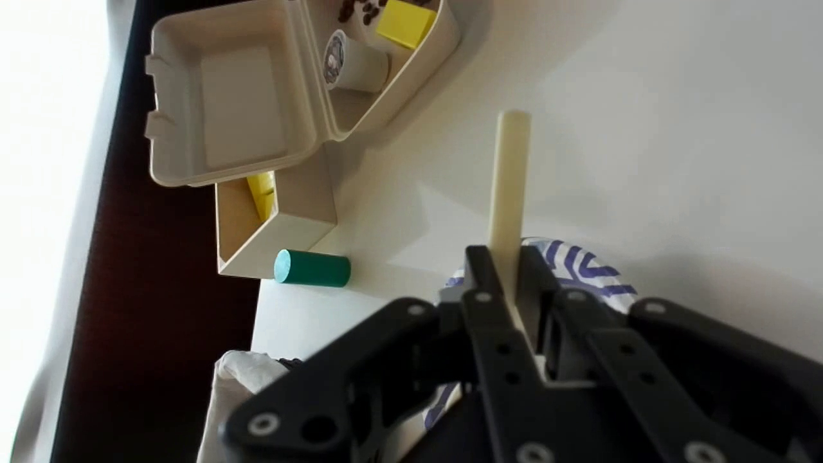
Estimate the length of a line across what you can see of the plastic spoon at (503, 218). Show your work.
Real size ≈ 1.1 cm
Edge pixels: (491, 218), (523, 220)
Apparent size = √((523 - 491)² + (220 - 218)²) = 32 px
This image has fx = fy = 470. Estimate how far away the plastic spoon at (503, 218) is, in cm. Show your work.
Depth = focal length · real size / apparent size = 470 · 1.1 / 32 = 16.2 cm
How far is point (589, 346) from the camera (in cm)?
10.1
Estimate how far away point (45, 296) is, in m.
0.911
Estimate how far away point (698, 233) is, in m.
0.229
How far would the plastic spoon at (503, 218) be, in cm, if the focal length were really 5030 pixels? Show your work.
Depth = focal length · real size / apparent size = 5030 · 1.1 / 32 = 172.9 cm
